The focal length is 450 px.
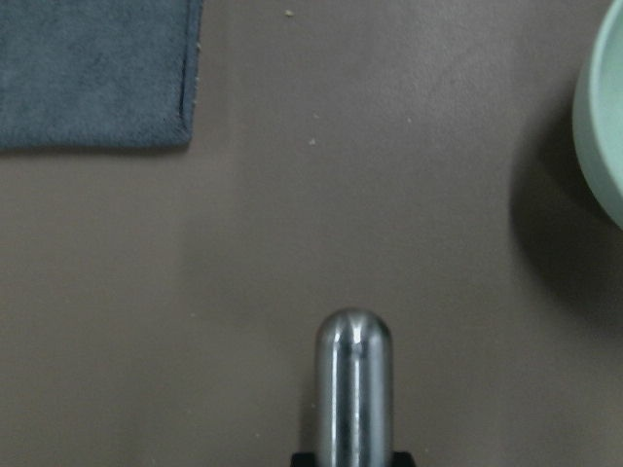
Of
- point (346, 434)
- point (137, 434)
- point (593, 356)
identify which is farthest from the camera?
point (137, 434)

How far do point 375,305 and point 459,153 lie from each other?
0.263 ft

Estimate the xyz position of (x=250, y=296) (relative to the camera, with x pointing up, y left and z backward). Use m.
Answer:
(-0.030, 0.029, -0.213)

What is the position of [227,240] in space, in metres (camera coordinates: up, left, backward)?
(-0.004, 0.041, -0.217)

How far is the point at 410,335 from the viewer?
20.3 cm

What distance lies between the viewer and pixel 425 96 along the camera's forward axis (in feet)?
0.695

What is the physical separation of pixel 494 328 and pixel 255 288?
0.360ft

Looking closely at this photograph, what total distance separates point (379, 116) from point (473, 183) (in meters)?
0.054

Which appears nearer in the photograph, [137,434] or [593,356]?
[593,356]

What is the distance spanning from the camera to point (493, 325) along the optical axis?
0.199 m

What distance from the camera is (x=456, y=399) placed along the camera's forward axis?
197 mm

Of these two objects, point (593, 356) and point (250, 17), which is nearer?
point (593, 356)

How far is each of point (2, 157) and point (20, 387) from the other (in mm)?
119

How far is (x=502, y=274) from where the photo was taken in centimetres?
20.1

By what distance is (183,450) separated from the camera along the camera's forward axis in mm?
211

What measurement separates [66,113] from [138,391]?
0.140 metres

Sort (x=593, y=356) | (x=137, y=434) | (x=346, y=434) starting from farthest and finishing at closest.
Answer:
(x=137, y=434)
(x=593, y=356)
(x=346, y=434)

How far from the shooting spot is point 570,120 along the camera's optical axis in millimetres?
203

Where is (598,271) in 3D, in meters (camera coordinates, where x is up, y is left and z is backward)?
(-0.017, -0.125, -0.196)

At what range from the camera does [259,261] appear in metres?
0.214

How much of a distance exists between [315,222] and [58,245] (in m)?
0.131

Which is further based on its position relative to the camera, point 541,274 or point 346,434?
point 541,274

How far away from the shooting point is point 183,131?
216 mm
